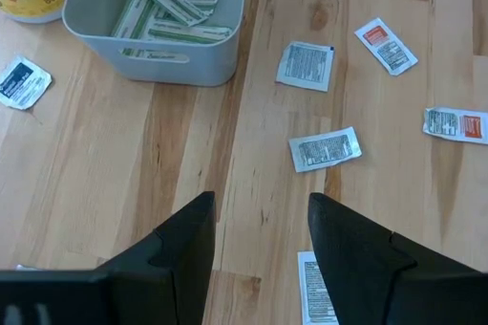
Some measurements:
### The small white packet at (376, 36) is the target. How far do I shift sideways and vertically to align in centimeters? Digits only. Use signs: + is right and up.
+13.0, +6.2

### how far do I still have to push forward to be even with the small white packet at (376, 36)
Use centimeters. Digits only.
23.9

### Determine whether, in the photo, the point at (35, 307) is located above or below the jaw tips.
below

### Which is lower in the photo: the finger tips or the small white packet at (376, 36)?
the finger tips

